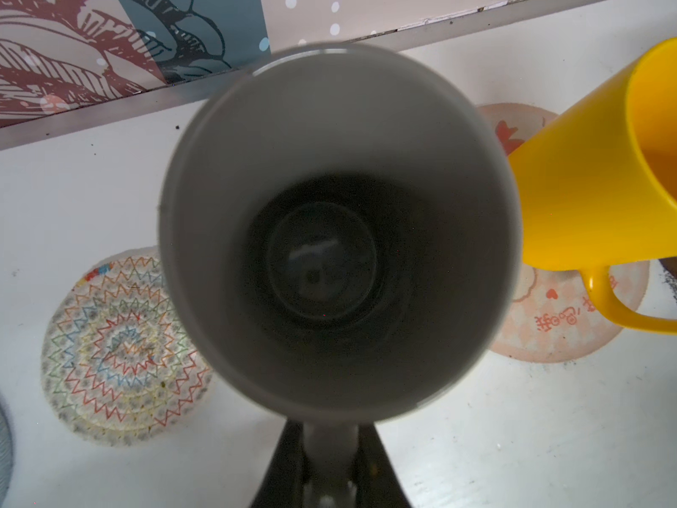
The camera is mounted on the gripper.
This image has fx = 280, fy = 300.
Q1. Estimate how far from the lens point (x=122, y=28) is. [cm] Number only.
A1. 18.2

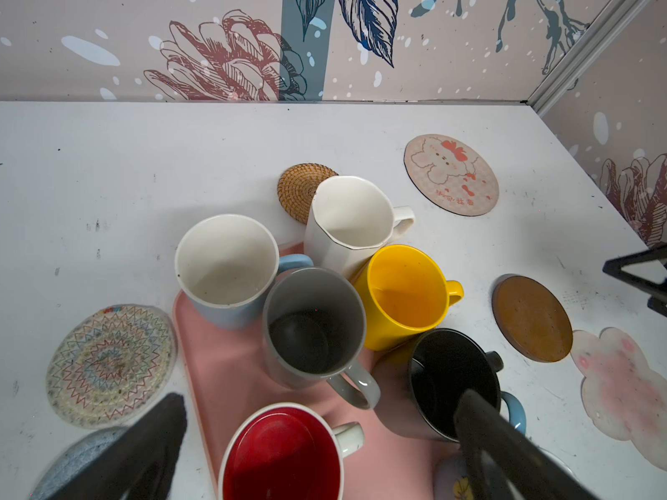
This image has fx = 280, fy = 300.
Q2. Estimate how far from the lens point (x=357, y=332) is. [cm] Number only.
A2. 22.8

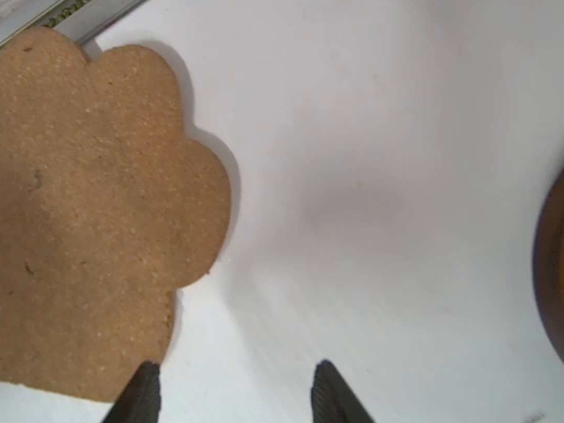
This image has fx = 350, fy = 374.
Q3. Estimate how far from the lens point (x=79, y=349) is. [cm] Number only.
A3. 12.3

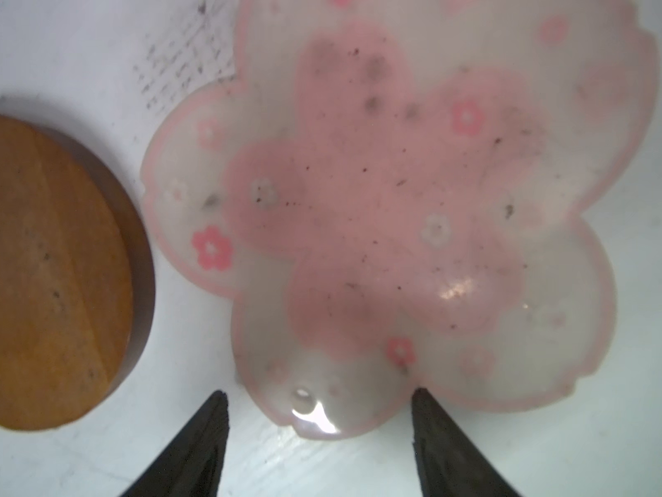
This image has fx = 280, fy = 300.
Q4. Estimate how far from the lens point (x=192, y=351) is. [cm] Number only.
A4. 10.4

